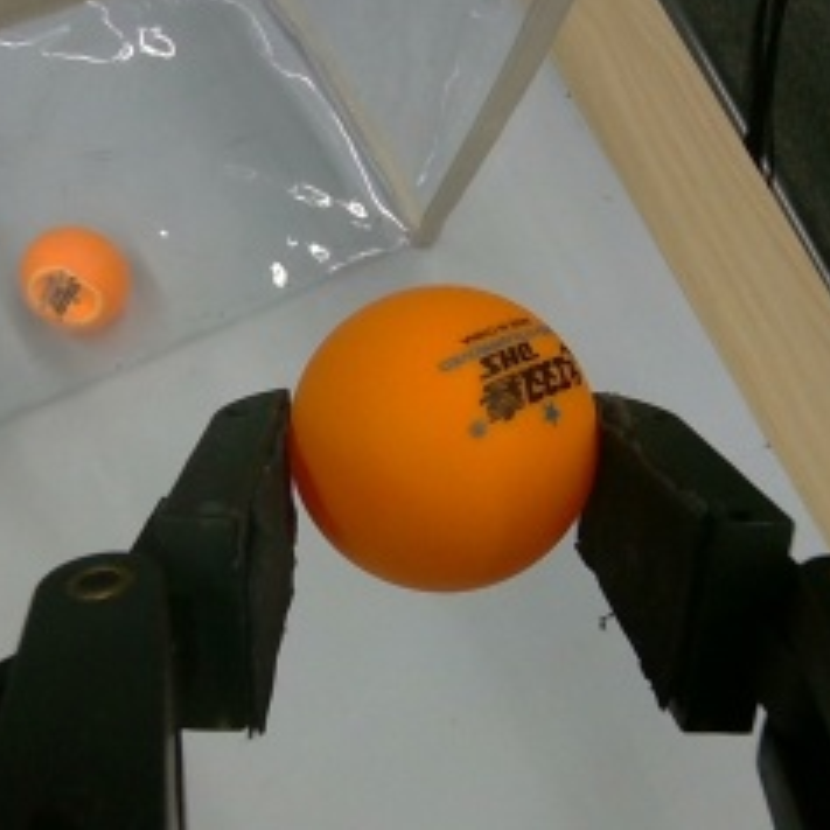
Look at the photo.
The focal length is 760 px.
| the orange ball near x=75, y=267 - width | 0.037 metres |
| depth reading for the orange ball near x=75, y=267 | 0.278 metres |
